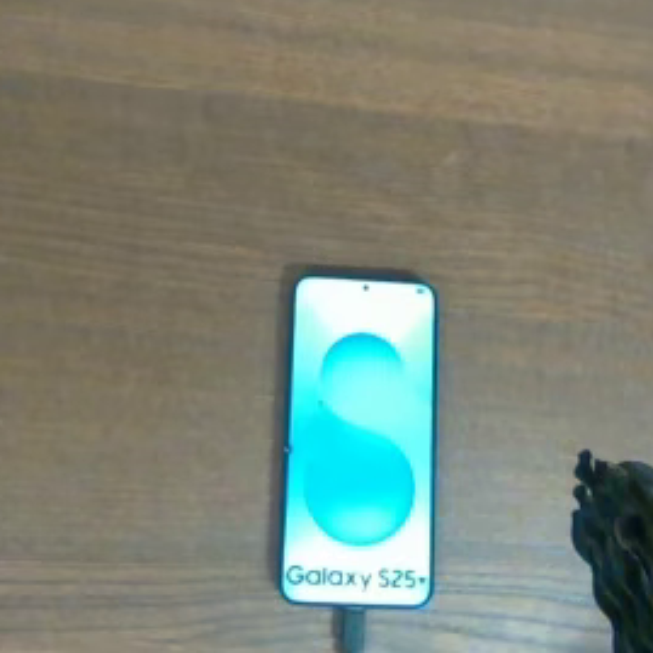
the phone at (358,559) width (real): 75 millimeters
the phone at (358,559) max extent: 158 millimeters
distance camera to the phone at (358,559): 380 millimeters
